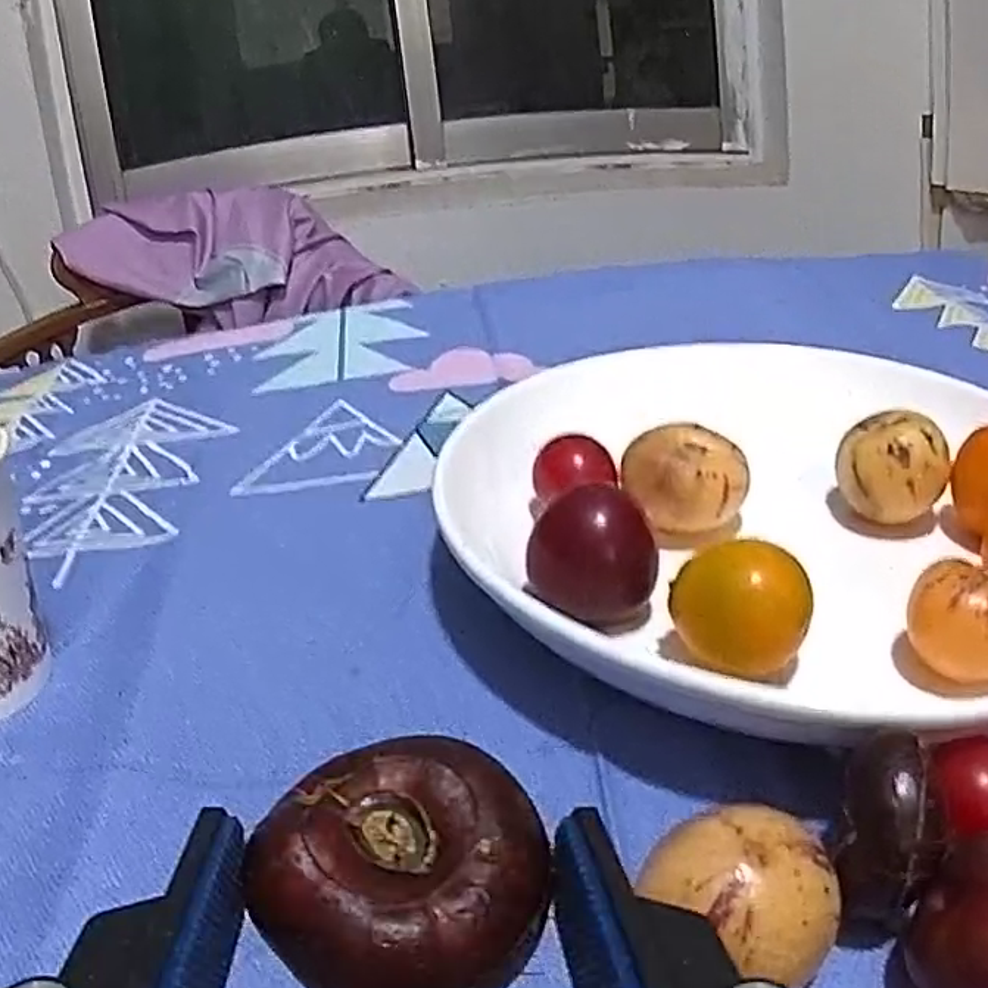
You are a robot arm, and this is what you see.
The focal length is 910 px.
Q: Suppose the white oval plate at column 789, row 401 gets bumped leftward in the photo. Does that move it toward the centre?
A: yes
Q: Held up as a printed transparency and seen from its printed side, which side of the dark brown fruit at column 396, row 879 would the pale yellow-brown round fruit at column 748, row 866 be on, left or right?
A: right
Q: Suppose the picture is spun 180°: on which side of the dark brown fruit at column 396, row 879 does the pale yellow-brown round fruit at column 748, row 866 land, right or left?
A: left
